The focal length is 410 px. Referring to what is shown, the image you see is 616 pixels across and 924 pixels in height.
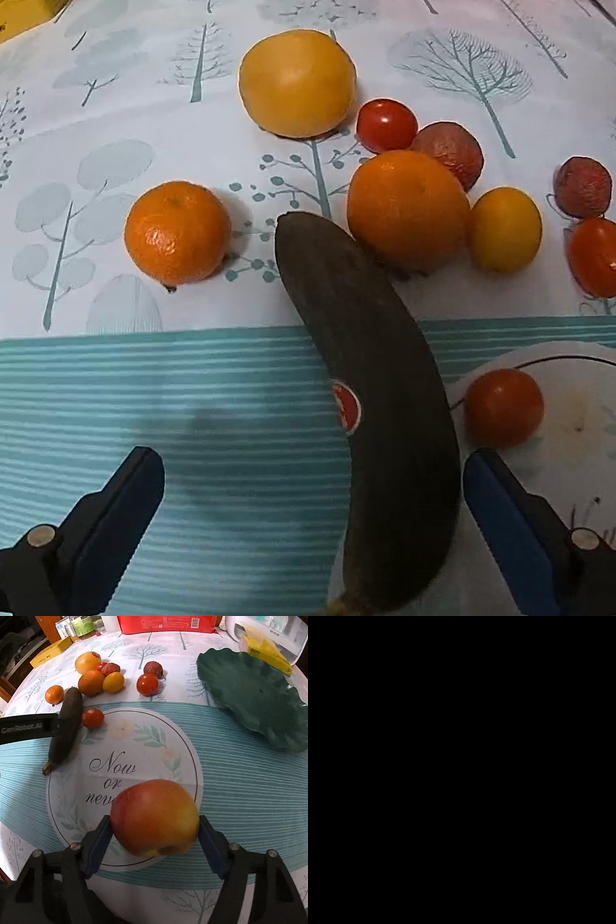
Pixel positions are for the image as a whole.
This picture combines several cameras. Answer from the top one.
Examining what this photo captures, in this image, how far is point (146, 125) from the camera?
19.4 cm

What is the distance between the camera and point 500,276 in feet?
0.519

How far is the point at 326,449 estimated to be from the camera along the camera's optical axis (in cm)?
13.6

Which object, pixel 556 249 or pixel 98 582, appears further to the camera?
pixel 556 249

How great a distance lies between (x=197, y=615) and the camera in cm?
11.3

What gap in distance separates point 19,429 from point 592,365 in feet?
0.820

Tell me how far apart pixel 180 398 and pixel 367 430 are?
7.1cm

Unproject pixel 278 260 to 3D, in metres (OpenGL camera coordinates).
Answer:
(-0.010, 0.017, -0.145)

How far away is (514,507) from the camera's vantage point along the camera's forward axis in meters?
0.071

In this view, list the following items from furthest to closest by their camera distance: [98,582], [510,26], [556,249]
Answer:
[510,26], [556,249], [98,582]

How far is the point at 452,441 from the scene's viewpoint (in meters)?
0.110

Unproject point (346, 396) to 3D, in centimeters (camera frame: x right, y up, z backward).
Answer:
(1.1, -2.6, -11.9)

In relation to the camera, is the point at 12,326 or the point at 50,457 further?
the point at 12,326

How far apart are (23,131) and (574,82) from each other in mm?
381

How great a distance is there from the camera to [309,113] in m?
0.160

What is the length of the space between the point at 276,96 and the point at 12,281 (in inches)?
5.97

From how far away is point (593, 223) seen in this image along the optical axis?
0.471 feet
